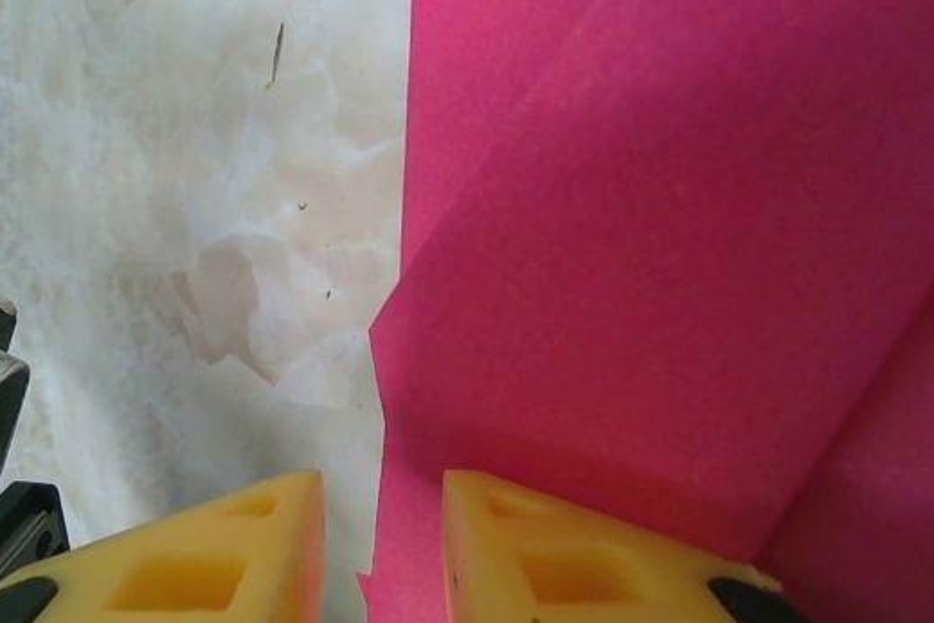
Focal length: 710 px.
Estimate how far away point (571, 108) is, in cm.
7.5
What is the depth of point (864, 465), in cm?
6.1
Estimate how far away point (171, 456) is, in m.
0.18
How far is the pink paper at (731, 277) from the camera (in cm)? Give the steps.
Physical span ≈ 4.3 cm
Opposite edges: (505, 126), (873, 372)
Span in the image = √((873 − 505)² + (372 − 126)²) = 443 px
Distance from the camera = focal length × physical span ÷ span in the image = 710 × 4.3 ÷ 443 = 6.9 cm
